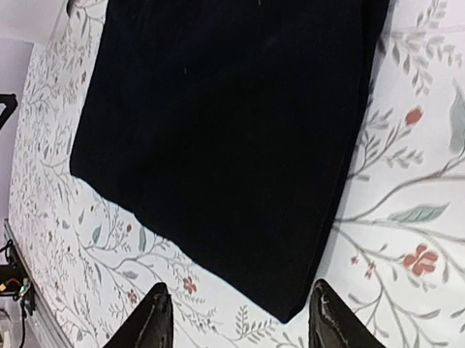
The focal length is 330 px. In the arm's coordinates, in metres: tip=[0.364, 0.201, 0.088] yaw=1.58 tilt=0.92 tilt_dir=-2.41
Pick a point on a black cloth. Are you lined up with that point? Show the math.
Black cloth: pixel (224, 110)
Spot straight below the gripper: (345, 251)
Gap right in the image ≈ -0.067 m
Gap up in the image ≈ 0.083 m
Image right, in the arm's axes = (cos(yaw), sin(yaw)) = (cos(1.58), sin(1.58)) = (-0.009, 1.000)
Image up, in the arm's axes = (-sin(yaw), cos(yaw)) = (-1.000, -0.009)
Move = gap right · image right + gap up · image up = -0.067 · (-0.009, 1.000) + 0.083 · (-1.000, -0.009) = (-0.082, -0.068) m
Target = tip + move = (0.364, 0.201) + (-0.082, -0.068) = (0.282, 0.133) m
Length of the move = √((-0.082)² + (-0.068)²) = 0.107 m
Lined up (within 0.02 m)? 0.107 ≥ 0.02, so no
